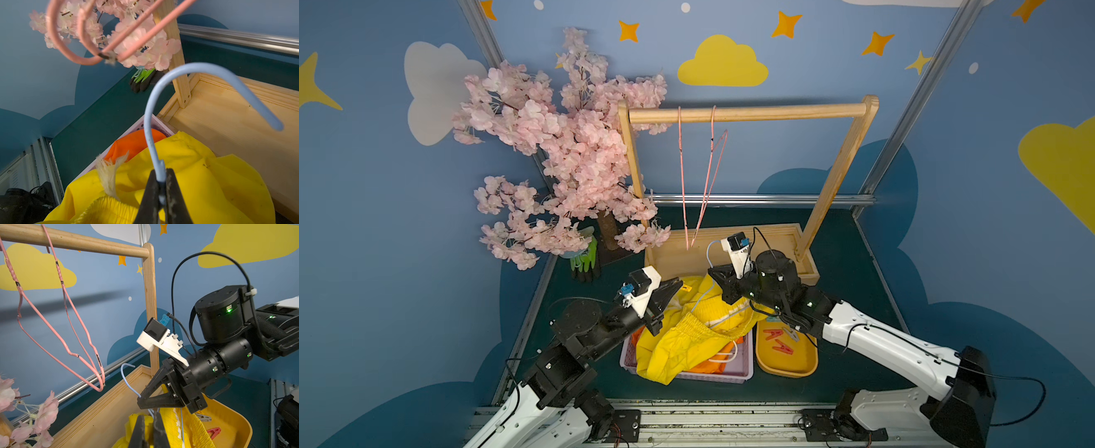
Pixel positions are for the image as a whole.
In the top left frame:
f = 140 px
[INFO] true distance the point at (278, 113) to the point at (44, 177): 713 mm
[INFO] front-most of the point at (221, 30), the point at (34, 107): the point at (221, 30)
[INFO] closest to lens, the point at (262, 44) or the point at (218, 192): the point at (218, 192)
[INFO] d(the point at (34, 107), the point at (262, 44)): 831 mm
[INFO] the point at (134, 118) minus the point at (278, 113) depth: 179 mm
